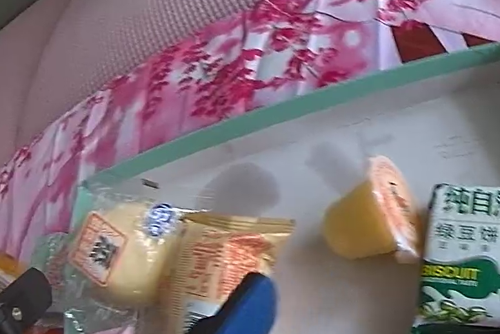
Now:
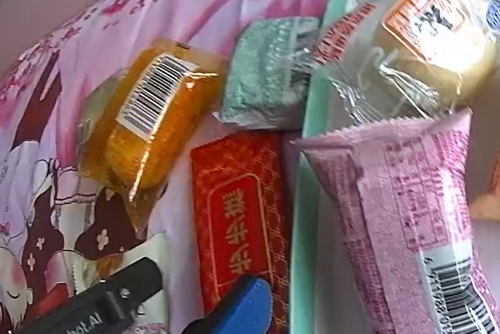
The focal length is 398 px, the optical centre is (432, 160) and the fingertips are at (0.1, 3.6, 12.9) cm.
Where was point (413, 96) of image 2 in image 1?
[104, 313]
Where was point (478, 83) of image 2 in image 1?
[153, 288]
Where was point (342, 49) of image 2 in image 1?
[60, 278]
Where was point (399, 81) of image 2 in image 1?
[92, 303]
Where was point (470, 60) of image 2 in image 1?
[140, 272]
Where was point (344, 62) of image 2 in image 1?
[62, 290]
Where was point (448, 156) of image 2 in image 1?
out of view
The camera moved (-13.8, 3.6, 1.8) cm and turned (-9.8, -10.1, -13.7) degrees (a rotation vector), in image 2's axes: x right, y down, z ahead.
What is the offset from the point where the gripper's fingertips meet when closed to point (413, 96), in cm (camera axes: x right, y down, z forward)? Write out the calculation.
In image 1: (104, 313)
Lens distortion: too large to triangulate
Estimated depth ≈ 15.3 cm
Right of the camera = (x - centre x) × depth / focal length = (413 - 432) × 15.3 / 398 = -0.7 cm
Down from the camera = (y - centre y) × depth / focal length = (96 - 160) × 15.3 / 398 = -2.5 cm
From the fingertips = (right, down, depth) - fingertips = (-0.7, -2.5, 15.3) - (0.1, 3.6, 12.9) = (-0.8, -6.1, 2.4) cm
Between the fingers? no
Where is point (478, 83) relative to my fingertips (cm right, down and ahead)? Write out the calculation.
In image 1: (153, 288)
Lens distortion: too large to triangulate
Estimated depth ≈ 16.9 cm
Right of the camera = (x - centre x) × depth / focal length = (478 - 432) × 16.9 / 398 = 2.0 cm
Down from the camera = (y - centre y) × depth / focal length = (83 - 160) × 16.9 / 398 = -3.3 cm
From the fingertips = (right, down, depth) - fingertips = (2.0, -3.3, 16.9) - (0.1, 3.6, 12.9) = (1.9, -6.9, 4.0) cm
Between the fingers? no
